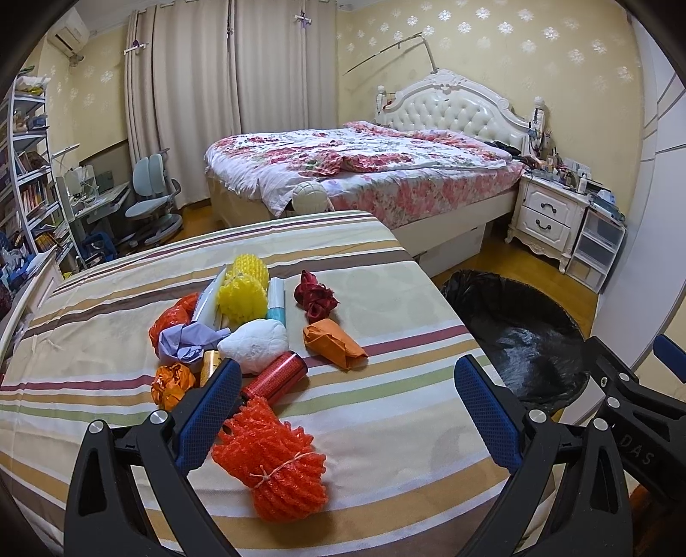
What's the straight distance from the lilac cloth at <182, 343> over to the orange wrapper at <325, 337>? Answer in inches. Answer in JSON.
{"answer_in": 4.8}
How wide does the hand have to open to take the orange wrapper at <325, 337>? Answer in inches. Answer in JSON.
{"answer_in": 1.0}
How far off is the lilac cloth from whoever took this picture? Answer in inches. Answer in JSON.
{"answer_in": 7.3}
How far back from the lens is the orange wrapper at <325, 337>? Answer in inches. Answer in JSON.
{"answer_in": 8.2}
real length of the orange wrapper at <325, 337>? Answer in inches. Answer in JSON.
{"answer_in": 1.9}
